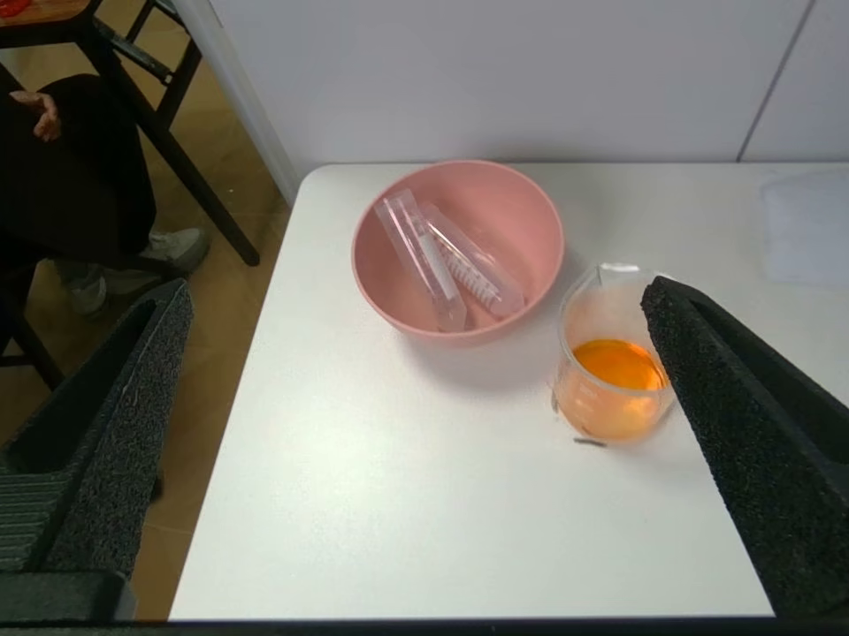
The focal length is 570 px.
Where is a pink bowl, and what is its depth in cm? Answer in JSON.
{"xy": [493, 201], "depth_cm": 44.4}
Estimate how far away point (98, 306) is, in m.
1.55
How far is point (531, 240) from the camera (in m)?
0.43
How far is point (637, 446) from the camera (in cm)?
39.0
